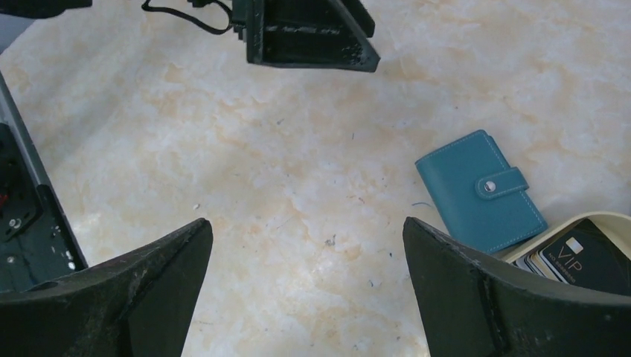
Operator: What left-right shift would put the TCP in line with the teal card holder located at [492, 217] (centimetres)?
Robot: 15.9 cm right
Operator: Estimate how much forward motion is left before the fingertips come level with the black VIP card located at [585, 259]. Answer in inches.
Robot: 1.2 in
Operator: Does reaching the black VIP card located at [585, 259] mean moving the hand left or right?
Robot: Right
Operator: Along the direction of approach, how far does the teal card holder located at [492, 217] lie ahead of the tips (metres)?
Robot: 0.076 m
